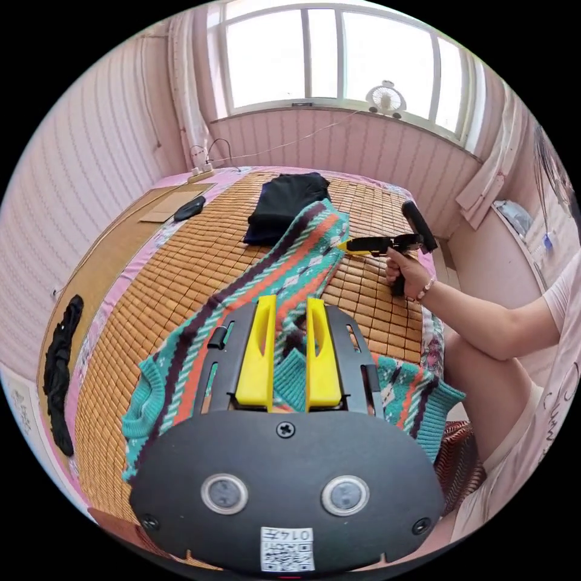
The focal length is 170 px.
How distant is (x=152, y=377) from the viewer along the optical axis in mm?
304

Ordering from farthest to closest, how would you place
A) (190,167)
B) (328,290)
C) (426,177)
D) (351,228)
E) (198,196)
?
(190,167), (426,177), (198,196), (351,228), (328,290)

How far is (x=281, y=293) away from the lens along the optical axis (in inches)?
16.32

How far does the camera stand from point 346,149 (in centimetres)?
114.9

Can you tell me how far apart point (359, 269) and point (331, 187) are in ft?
1.753

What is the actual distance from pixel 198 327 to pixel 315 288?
0.989ft

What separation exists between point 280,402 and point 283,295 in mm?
238

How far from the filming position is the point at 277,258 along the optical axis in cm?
47.5

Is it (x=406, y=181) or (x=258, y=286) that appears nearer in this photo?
(x=258, y=286)

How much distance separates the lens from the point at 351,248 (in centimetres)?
42.1

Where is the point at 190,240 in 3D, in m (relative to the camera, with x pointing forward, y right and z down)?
(0.580, -0.398, -0.217)

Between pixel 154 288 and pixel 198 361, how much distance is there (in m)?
0.336

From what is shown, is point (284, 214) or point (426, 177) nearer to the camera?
point (284, 214)

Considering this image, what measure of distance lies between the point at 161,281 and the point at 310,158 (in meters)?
1.619

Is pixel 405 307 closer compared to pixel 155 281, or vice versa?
pixel 405 307

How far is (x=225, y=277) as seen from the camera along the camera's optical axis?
46.6cm

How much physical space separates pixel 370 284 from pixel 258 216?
1.275ft

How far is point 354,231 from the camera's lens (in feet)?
1.769

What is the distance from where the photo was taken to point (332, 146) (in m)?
1.159

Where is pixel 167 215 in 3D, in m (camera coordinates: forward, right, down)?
(0.729, -0.686, -0.445)

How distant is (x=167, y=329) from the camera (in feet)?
1.274

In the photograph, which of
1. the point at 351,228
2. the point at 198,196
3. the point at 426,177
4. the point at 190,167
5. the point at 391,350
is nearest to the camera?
the point at 391,350

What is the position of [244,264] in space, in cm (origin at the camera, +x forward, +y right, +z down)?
(48.8, -14.1, -9.4)
